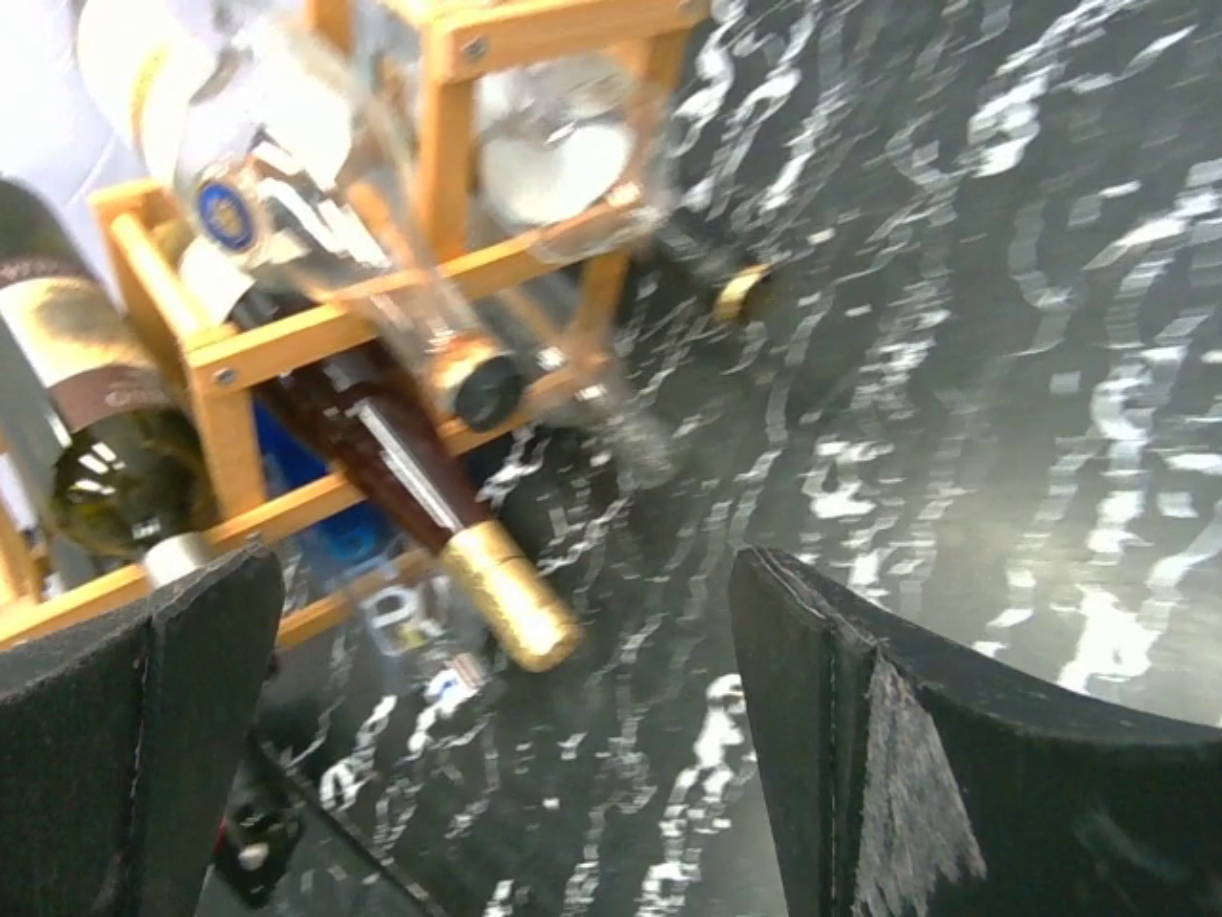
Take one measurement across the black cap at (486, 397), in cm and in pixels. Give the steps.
Actual size ≈ 2.6 cm
Edge pixels: (463, 421), (517, 367)
Size in pixels = √((517 - 463)² + (421 - 367)²) = 76 px
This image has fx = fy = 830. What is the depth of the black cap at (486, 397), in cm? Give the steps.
Depth = focal length · actual size / size in pixels = 830 · 2.6 / 76 = 28.4 cm
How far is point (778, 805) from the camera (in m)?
0.12
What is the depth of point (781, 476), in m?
0.44
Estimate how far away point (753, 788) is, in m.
0.41
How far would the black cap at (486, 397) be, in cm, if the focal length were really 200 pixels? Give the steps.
Depth = focal length · actual size / size in pixels = 200 · 2.6 / 76 = 6.8 cm
